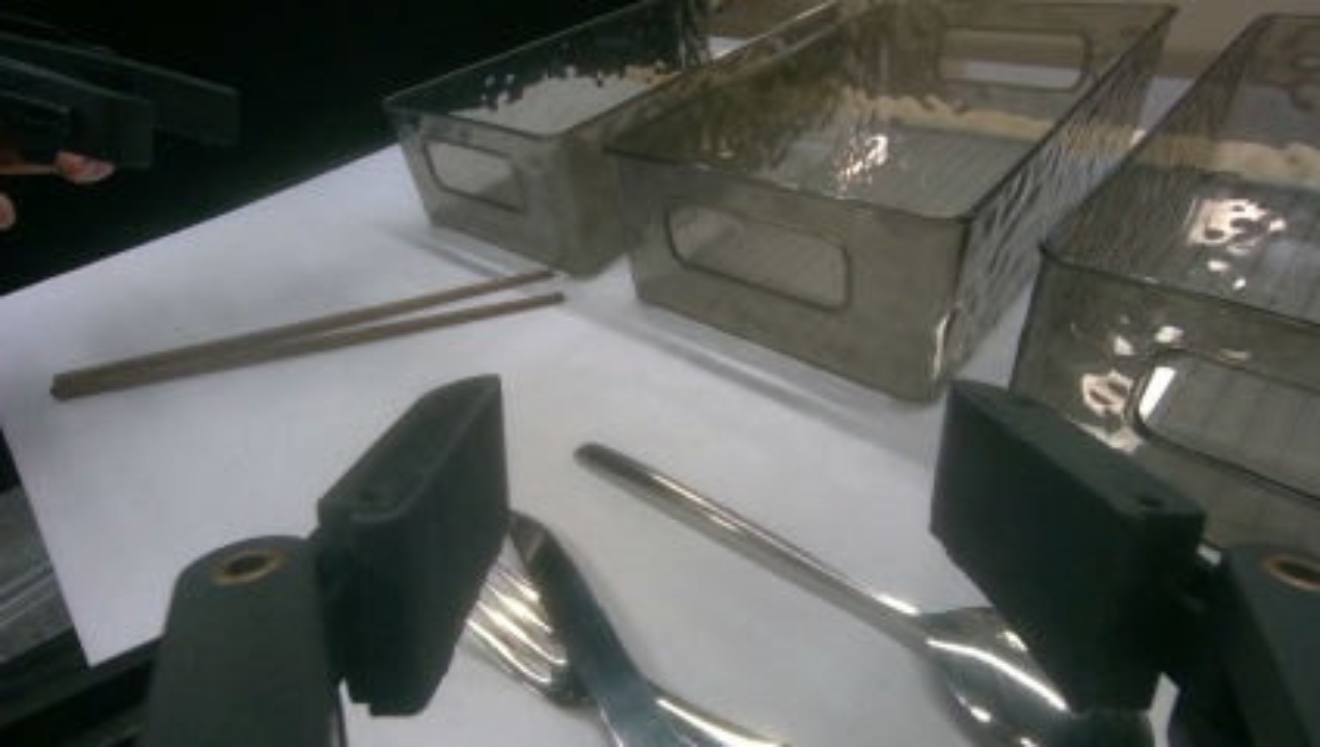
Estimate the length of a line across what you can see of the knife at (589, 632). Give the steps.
True size ≈ 1.3 cm
Edges: (565, 647), (608, 622)
Apparent size = √((608 − 565)² + (647 − 622)²) = 50 px
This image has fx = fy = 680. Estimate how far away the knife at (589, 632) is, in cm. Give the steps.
Distance from the camera = focal length × true size ÷ apparent size = 680 × 1.3 ÷ 50 = 17.7 cm
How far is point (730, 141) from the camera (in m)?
0.354
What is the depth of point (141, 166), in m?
0.237
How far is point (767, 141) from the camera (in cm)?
37.9
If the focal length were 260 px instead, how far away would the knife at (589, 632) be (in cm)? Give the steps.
Distance from the camera = focal length × true size ÷ apparent size = 260 × 1.3 ÷ 50 = 6.8 cm
